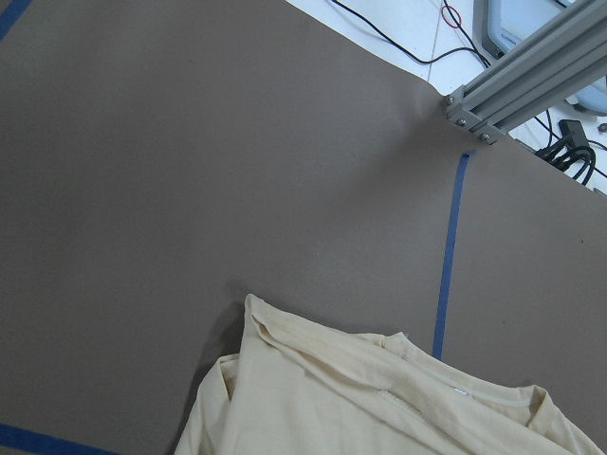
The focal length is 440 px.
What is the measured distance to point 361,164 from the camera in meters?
0.40

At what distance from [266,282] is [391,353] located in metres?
0.12

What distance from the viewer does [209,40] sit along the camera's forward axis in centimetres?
36.6

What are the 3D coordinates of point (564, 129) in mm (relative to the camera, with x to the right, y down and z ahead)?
(430, -166, 725)

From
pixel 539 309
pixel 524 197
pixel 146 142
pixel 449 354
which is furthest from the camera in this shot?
pixel 524 197

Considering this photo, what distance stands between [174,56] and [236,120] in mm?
69

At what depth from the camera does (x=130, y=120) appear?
31.7cm

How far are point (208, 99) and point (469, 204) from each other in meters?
0.27

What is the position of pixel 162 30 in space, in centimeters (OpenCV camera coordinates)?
(-11.2, -15.9, 35.0)

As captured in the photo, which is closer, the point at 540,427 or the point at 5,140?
the point at 5,140

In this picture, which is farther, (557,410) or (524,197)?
(524,197)

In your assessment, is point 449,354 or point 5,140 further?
point 449,354

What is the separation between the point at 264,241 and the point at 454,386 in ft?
0.66

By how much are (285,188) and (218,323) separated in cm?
12.0

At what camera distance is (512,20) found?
727 mm

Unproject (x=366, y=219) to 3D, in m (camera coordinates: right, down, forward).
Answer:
(0.054, -0.009, 0.382)

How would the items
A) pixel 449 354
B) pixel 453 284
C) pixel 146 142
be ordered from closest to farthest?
1. pixel 146 142
2. pixel 449 354
3. pixel 453 284

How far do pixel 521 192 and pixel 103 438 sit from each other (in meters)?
0.45

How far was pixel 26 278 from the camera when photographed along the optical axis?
10.28 inches

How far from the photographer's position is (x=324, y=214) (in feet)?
1.20

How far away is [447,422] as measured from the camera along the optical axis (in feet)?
1.16

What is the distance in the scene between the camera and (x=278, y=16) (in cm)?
40.6

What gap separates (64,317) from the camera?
10.40 inches
